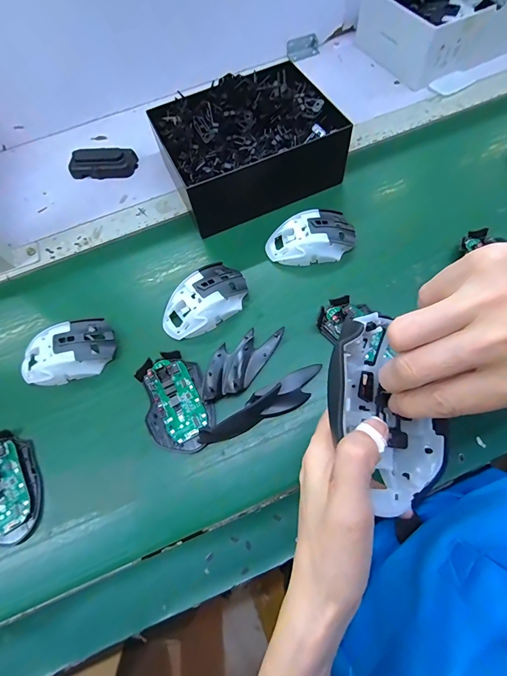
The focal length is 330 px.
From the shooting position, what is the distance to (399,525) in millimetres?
365

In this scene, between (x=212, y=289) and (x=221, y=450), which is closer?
(x=221, y=450)

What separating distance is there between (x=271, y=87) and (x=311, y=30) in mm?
357

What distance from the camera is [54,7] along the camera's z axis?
680mm

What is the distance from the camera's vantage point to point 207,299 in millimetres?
398

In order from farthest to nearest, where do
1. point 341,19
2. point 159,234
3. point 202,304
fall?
point 341,19 > point 159,234 > point 202,304

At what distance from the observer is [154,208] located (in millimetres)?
507

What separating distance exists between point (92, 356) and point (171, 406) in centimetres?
11.5

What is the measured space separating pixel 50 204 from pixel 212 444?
470 millimetres

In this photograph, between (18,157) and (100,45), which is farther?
(100,45)

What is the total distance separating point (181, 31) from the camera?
0.726 meters

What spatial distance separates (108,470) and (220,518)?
13.0 cm

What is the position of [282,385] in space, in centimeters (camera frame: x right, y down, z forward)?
(3.1, 5.1, 35.8)

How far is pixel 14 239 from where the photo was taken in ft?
1.639

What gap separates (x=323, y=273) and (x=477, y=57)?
480 millimetres

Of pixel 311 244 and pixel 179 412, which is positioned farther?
pixel 311 244

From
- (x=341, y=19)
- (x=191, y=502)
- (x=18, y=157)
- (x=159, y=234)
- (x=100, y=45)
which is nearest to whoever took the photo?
(x=191, y=502)

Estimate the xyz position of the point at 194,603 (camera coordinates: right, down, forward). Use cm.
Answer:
(-5.4, 24.4, 30.6)

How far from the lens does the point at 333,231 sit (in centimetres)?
42.6

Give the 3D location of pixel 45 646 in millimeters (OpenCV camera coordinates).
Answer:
(-187, 278, 300)

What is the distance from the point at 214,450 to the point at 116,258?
0.307m

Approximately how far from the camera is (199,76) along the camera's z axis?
0.785 m

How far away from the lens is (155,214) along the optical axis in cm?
50.2
